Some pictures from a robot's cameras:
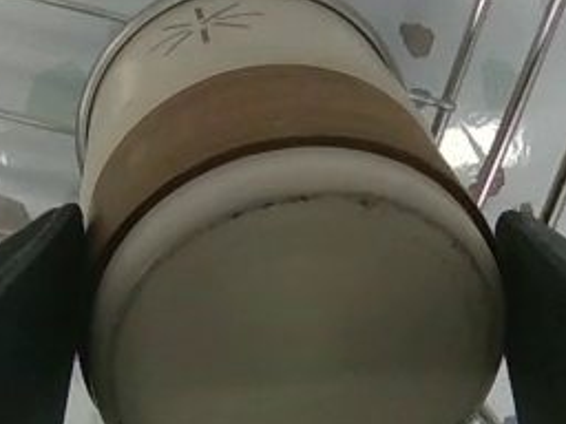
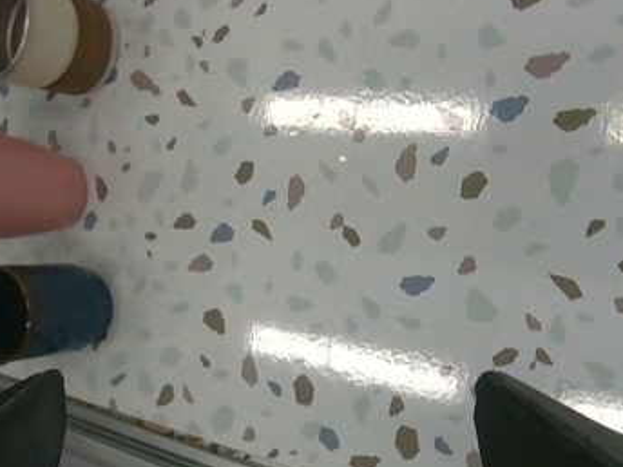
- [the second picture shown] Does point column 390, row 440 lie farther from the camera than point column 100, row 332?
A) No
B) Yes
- A)
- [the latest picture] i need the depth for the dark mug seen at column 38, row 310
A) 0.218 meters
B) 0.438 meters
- B)
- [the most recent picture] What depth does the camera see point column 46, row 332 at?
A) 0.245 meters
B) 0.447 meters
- B)
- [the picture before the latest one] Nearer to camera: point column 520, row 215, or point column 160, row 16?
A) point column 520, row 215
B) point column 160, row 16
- A)
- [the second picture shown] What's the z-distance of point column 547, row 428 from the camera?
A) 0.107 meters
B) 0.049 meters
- A)
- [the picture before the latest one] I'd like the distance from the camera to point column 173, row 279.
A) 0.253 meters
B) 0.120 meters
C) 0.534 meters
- B)
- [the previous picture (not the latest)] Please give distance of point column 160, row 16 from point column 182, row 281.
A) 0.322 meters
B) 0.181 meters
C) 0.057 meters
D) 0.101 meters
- D)
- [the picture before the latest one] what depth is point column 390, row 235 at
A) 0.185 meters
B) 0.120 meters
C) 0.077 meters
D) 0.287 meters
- B)
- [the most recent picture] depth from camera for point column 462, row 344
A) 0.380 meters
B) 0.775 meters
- A)
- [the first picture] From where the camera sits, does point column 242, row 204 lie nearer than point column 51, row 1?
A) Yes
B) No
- A)
